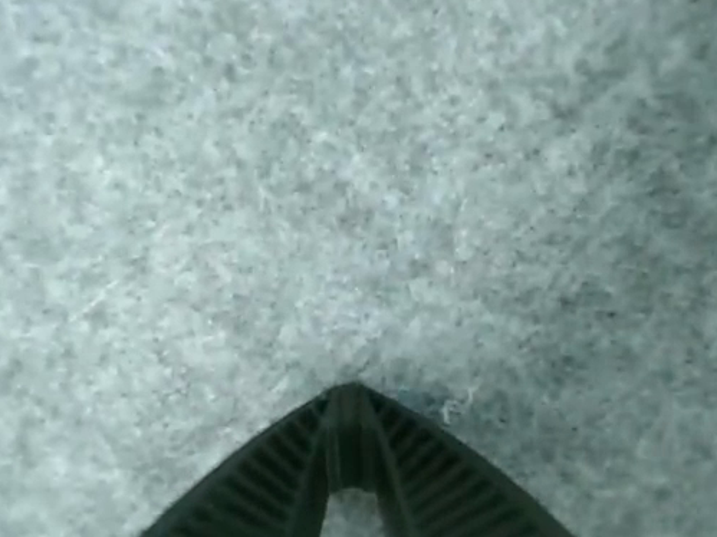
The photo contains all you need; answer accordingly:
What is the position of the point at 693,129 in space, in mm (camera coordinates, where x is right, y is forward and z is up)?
(68, 130, 28)

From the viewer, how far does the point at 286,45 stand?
0.428ft

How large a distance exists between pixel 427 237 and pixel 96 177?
6.7 cm

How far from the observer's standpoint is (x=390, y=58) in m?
0.130

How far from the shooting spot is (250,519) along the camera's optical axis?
0.093 metres

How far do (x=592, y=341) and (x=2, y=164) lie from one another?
0.411ft

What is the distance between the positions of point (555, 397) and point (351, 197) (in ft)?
0.201

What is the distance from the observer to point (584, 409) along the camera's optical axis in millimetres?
138

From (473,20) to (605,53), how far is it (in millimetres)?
27

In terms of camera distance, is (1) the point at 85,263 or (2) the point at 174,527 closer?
(2) the point at 174,527

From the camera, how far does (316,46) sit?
0.130 metres

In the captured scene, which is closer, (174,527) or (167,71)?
(174,527)

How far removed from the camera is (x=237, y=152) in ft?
0.438

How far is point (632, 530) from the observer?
0.469 ft

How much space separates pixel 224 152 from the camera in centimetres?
13.4

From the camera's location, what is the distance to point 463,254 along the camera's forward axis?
5.28 inches

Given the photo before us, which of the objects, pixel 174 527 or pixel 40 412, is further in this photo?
pixel 40 412

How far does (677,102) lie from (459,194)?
0.047 m

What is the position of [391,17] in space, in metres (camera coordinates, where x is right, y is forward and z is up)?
(0.007, 0.129, 0.049)

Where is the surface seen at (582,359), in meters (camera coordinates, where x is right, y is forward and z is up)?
(0.048, 0.136, -0.020)

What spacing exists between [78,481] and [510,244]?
0.107 m
